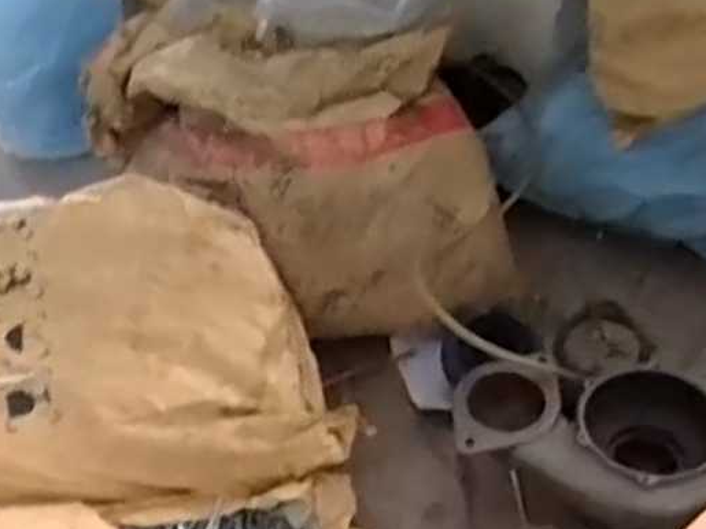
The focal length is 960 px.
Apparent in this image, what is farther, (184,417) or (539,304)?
(539,304)

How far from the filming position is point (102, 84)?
124.5 cm

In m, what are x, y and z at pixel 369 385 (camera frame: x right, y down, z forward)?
(0.019, 0.141, 1.105)

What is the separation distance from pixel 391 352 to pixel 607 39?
0.465 m

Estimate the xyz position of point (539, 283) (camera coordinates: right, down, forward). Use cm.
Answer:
(22.8, 2.3, 116.6)

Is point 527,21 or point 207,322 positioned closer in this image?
point 207,322

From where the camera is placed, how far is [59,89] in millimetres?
1417

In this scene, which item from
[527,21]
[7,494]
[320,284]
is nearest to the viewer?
[7,494]

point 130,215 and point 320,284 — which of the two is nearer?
point 130,215

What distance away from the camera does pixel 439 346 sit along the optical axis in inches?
44.14

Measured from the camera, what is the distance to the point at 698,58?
1042 millimetres

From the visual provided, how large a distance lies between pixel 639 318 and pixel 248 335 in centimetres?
49.6

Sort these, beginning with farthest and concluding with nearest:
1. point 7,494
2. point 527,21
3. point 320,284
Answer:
1. point 527,21
2. point 320,284
3. point 7,494

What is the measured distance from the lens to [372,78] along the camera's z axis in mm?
1158

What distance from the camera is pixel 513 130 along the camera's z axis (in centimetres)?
118.0

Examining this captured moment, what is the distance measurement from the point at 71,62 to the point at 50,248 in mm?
516

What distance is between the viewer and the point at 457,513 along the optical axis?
97.3 cm

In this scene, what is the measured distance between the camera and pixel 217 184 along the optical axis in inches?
41.95

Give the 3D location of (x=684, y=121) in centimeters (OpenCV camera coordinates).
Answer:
(38.5, -16.6, 111.5)

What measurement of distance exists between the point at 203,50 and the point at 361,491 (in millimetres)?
527

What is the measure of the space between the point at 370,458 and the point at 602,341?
0.332 meters

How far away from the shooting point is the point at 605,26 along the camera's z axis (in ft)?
3.781

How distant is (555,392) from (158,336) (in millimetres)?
399
